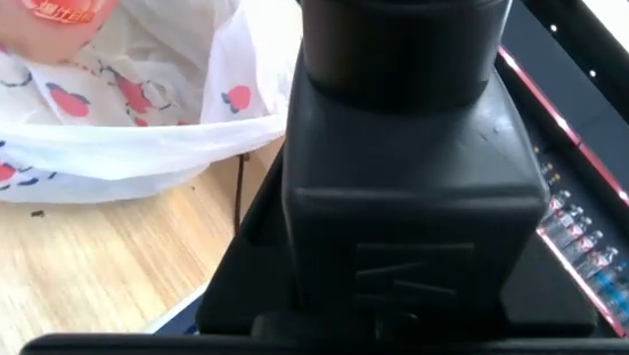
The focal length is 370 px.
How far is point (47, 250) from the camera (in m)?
0.199
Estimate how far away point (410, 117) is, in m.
0.062
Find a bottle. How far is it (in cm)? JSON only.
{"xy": [578, 248], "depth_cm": 176.6}
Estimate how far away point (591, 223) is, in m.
1.782
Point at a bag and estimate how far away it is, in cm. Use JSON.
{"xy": [178, 31], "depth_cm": 40.9}
